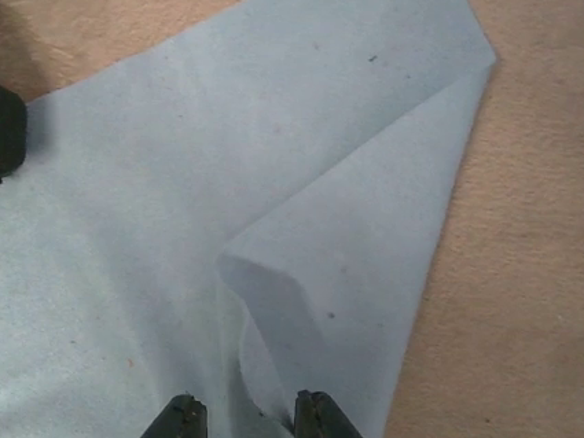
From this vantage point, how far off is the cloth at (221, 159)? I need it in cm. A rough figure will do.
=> 12
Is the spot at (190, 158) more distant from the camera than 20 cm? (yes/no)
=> No.
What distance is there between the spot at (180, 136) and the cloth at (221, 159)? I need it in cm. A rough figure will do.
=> 1
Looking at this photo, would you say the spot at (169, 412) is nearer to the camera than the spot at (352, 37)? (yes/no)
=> Yes.
